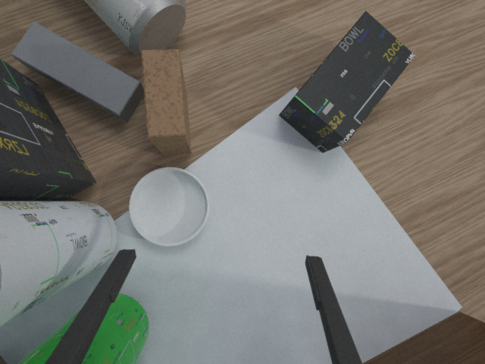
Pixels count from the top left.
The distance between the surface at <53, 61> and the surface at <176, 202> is 13 centimeters.
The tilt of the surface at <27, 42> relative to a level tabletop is 0 degrees.
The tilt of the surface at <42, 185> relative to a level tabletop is 90 degrees.
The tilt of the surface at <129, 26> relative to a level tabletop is 48 degrees.
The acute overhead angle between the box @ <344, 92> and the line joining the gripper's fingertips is 52 degrees.
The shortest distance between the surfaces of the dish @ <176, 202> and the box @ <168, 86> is 1 centimeter.
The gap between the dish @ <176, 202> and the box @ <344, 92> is 9 centimeters.
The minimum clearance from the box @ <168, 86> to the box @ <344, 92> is 8 centimeters.
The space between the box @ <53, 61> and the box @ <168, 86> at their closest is 1 centimeter.
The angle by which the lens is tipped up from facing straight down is 8 degrees.
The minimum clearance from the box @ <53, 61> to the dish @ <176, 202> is 5 centimeters.
